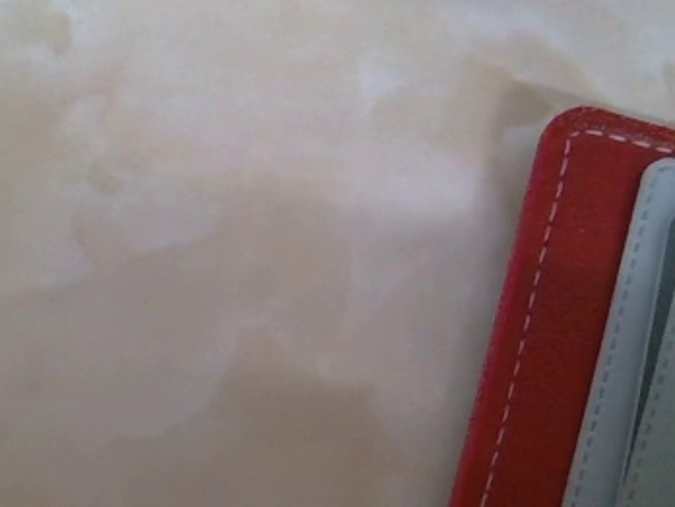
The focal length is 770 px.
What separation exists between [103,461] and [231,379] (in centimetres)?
2.1

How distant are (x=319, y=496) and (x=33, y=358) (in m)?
0.045

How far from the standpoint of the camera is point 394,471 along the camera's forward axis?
0.340 ft

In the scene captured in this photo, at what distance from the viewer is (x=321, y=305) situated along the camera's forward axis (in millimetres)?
107

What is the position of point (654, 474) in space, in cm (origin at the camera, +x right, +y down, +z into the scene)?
(3.9, 2.8, 9.7)

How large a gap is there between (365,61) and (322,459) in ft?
0.185

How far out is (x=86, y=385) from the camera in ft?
0.340

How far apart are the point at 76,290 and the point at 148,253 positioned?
0.012 m

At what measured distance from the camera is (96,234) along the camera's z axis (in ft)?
0.352

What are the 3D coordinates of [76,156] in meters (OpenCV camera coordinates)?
(-0.038, -0.014, 0.109)

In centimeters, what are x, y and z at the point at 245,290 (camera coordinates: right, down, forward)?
(-1.3, 0.5, 10.7)

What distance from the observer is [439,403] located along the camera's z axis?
0.106 metres

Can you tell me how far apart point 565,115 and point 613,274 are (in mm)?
23

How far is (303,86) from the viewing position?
4.41 inches

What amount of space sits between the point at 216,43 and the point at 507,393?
0.063 meters

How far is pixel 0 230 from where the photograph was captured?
0.107 metres

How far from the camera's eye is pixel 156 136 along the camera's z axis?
11.0 centimetres

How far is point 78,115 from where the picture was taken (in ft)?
0.360
